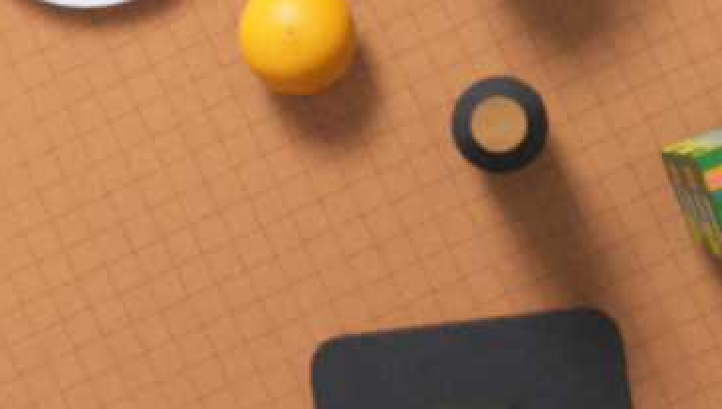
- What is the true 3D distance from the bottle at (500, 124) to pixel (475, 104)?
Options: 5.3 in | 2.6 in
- 2.6 in
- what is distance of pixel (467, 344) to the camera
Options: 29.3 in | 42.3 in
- 42.3 in
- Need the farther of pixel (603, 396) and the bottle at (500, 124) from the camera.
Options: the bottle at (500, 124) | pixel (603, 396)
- pixel (603, 396)
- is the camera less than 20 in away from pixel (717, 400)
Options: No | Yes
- No
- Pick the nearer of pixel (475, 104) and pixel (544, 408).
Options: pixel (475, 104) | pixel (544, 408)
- pixel (475, 104)
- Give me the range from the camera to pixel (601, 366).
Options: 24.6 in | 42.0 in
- 42.0 in
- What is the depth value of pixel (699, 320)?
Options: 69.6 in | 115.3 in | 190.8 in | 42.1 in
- 42.1 in
